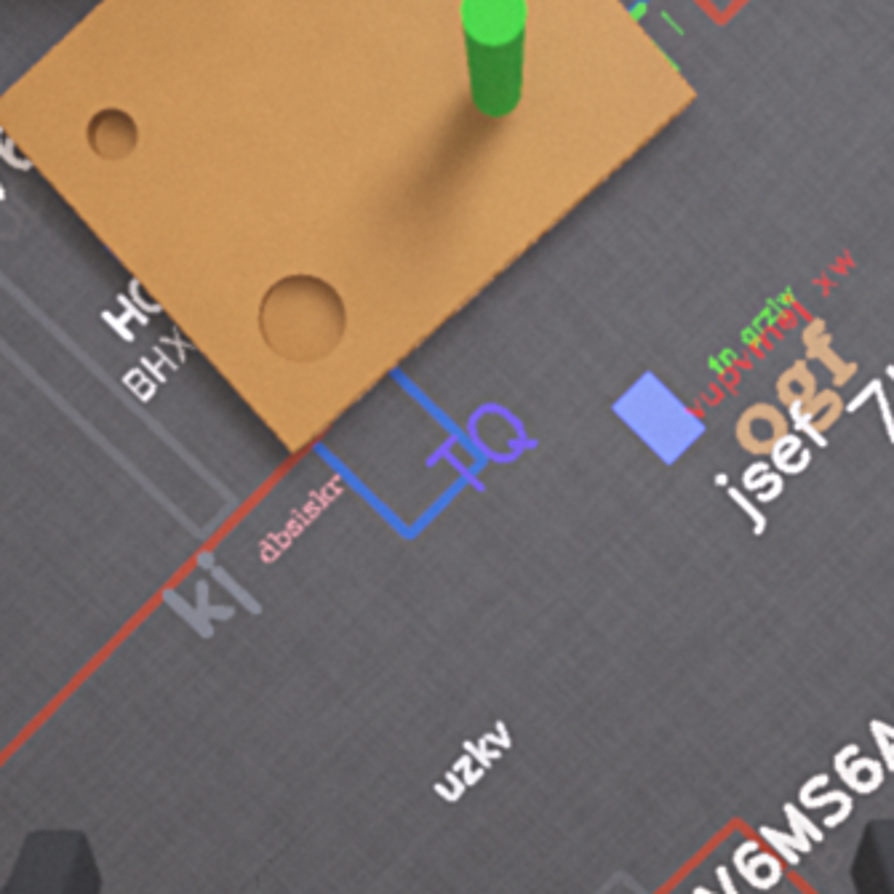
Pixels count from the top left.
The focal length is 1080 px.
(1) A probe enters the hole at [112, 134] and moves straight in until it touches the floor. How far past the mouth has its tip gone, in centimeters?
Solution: 0.5
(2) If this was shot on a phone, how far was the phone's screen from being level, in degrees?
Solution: 6
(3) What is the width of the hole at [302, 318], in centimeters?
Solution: 1.6
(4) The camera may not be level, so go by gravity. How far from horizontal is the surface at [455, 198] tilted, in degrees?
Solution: 0
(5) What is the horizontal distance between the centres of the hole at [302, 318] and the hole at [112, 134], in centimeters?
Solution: 4.8
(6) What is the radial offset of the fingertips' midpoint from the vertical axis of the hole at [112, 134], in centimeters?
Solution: 11.6
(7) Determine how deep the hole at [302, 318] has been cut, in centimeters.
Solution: 0.4
